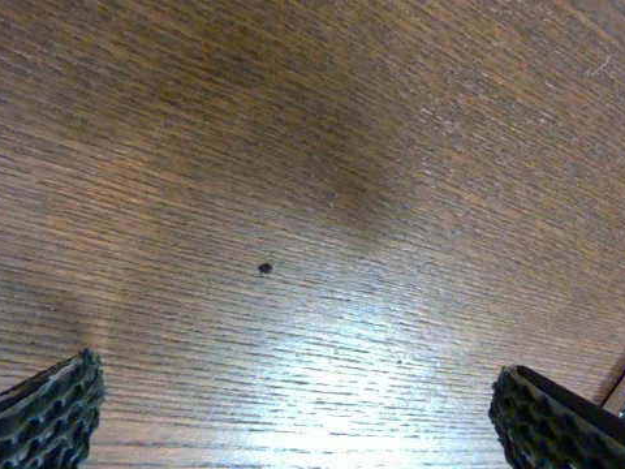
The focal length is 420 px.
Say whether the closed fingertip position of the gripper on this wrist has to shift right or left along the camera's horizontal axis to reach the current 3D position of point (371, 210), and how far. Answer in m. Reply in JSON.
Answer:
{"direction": "right", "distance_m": 0.018}

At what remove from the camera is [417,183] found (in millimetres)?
115

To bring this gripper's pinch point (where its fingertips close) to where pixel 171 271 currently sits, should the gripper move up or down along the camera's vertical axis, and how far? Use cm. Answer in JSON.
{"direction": "up", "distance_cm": 2.5}

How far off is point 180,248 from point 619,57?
0.437 ft

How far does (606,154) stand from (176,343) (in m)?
0.14

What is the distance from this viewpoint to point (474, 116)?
0.11m

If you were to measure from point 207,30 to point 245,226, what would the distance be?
0.144 ft

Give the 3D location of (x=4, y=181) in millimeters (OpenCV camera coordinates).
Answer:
(-63, -11, 85)

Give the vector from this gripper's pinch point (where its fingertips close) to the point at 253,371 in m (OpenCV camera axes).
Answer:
(-0.014, 0.004, 0.022)

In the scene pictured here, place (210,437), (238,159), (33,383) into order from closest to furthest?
(33,383) < (238,159) < (210,437)

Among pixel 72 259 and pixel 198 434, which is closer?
pixel 72 259

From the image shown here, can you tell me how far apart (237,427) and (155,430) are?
0.02 m

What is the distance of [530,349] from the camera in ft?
0.49

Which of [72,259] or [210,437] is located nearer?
[72,259]

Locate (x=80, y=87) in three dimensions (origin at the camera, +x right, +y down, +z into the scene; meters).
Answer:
(-0.047, -0.030, 0.085)

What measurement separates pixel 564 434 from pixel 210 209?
0.09 metres

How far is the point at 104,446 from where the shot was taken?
0.362ft

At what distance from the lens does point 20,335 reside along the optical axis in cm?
9.6

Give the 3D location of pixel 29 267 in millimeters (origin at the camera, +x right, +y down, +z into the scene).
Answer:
(-63, 7, 92)

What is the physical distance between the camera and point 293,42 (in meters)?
0.09

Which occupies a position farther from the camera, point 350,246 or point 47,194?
point 350,246

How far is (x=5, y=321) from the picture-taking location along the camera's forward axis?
94 mm

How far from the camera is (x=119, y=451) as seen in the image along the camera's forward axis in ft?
0.37

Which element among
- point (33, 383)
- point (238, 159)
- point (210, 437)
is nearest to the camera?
point (33, 383)

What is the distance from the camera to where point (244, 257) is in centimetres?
10.6

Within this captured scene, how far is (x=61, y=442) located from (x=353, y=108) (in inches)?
3.73

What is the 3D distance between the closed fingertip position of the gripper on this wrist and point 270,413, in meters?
0.04
